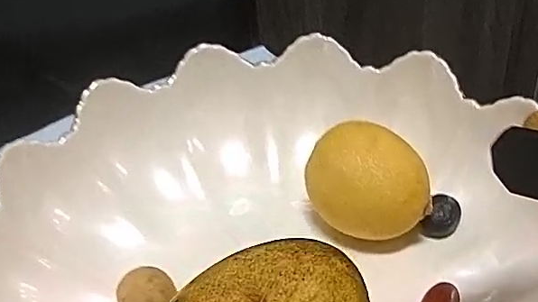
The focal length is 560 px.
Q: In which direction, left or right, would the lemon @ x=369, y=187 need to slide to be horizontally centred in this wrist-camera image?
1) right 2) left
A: 2) left
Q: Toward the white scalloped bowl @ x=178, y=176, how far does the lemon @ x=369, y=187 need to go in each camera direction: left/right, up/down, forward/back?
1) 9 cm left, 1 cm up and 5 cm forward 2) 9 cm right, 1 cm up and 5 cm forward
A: 1) 9 cm left, 1 cm up and 5 cm forward
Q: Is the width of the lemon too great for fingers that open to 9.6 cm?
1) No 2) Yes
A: 1) No
